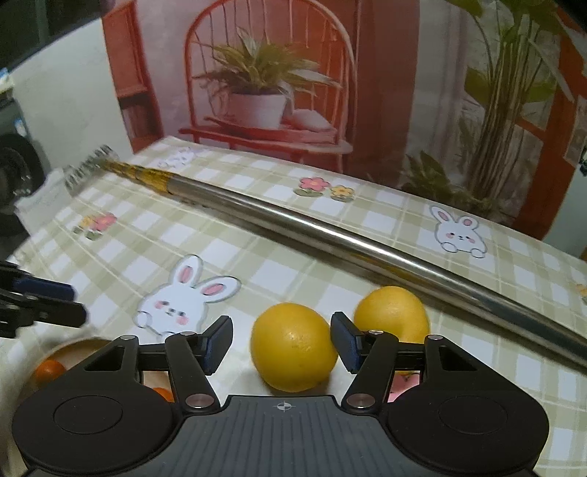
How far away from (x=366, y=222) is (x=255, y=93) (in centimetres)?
46.4

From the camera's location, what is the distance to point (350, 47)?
0.42 m

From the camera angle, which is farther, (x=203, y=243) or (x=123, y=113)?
(x=123, y=113)

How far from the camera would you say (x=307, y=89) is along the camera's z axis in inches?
20.74

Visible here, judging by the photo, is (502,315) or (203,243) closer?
(502,315)

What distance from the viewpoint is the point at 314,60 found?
471mm

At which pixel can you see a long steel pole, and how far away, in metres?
(330, 234), 0.277 metres

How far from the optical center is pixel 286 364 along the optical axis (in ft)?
0.44

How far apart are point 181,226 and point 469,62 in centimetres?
58.6

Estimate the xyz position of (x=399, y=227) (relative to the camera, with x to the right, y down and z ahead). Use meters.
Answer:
(0.146, -0.038, 0.324)

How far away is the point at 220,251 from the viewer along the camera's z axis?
1.004 feet

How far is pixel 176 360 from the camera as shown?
0.248ft

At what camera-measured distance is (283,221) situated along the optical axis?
300mm

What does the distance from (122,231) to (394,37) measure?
588mm

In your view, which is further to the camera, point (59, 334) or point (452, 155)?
point (452, 155)

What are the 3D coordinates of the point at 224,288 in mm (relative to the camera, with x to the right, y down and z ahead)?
(-59, 30, 270)

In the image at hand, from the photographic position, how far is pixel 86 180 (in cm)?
51.0

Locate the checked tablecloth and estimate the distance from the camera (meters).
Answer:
[294, 264], 0.288 meters

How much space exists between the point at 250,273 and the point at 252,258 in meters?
0.02
